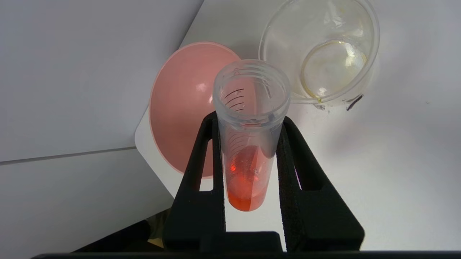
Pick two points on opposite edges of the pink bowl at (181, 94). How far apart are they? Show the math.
True size ≈ 14.2 cm
Edges: (158, 148), (210, 42)
Apparent size = √((210 − 158)² + (148 − 42)²) = 118 px
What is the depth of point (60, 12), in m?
0.228
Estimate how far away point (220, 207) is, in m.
0.074
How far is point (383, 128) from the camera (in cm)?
23.1
